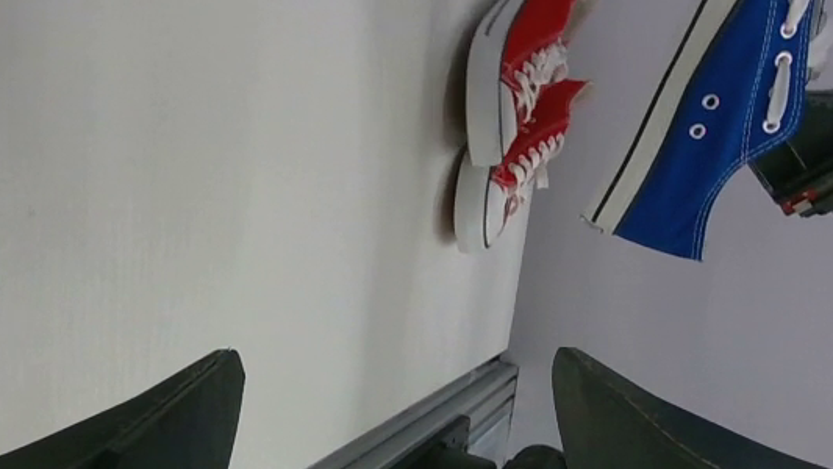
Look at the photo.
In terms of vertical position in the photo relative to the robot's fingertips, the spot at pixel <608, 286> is further up.
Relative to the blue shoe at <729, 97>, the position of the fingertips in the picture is lower.
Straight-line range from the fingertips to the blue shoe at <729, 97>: 30.2cm.
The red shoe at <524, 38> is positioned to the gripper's right.
